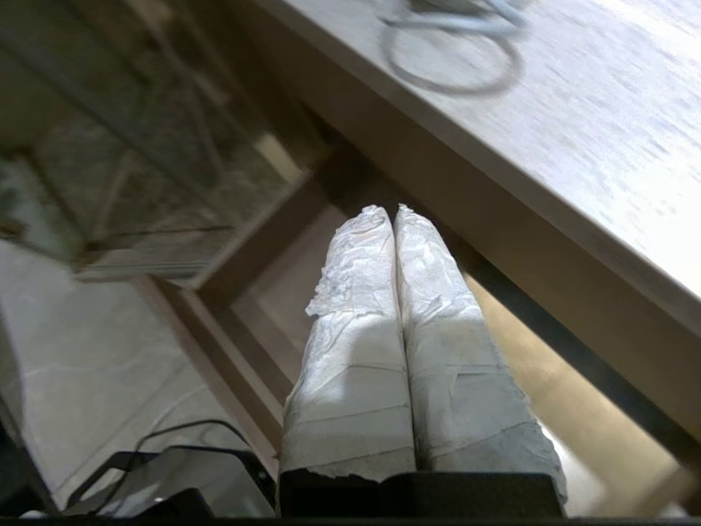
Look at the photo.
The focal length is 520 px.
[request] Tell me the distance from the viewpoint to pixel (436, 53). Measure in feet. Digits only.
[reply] 1.0
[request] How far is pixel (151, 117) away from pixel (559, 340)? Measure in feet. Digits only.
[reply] 4.2
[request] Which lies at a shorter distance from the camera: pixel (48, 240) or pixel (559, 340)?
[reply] pixel (559, 340)
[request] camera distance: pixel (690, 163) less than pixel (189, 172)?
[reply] Yes
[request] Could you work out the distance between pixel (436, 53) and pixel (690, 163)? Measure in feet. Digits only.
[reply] 0.5
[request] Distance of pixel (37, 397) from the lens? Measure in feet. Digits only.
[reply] 4.5
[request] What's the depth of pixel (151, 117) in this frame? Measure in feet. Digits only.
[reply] 5.0
